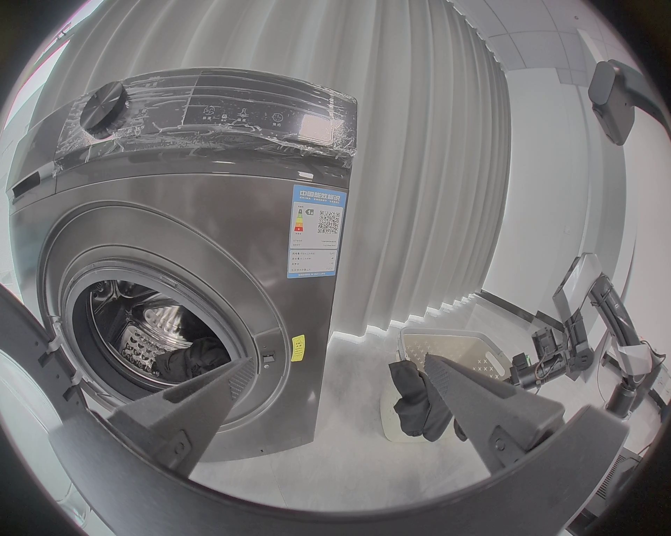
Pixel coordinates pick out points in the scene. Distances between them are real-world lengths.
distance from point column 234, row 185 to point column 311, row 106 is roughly 0.118 meters
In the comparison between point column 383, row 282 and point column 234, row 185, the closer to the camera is point column 234, row 185.
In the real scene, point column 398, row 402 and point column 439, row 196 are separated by 0.984 meters, point to point.
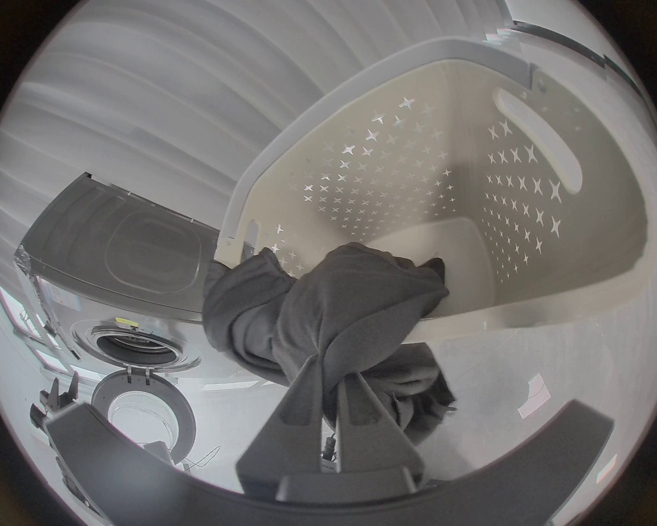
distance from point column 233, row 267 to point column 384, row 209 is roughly 0.313 meters
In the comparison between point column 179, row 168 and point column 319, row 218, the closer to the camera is point column 319, row 218.
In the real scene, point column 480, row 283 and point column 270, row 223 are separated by 0.426 meters, point to point.
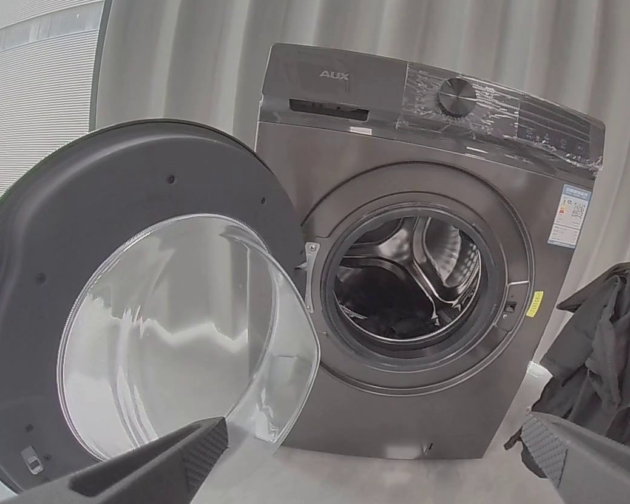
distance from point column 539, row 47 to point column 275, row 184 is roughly 0.927 meters
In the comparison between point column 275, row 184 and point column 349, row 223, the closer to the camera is point column 275, row 184.
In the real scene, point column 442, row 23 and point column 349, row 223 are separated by 0.735 meters, point to point.
